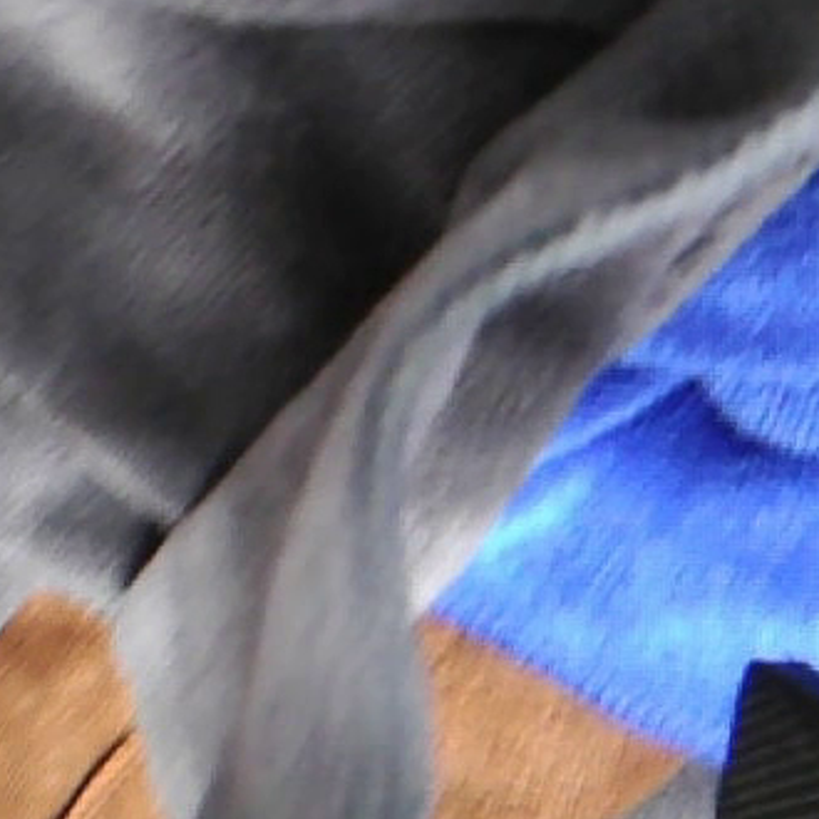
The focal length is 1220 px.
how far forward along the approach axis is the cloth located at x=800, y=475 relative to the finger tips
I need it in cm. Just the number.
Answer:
3.7
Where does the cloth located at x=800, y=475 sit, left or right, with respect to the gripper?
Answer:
right
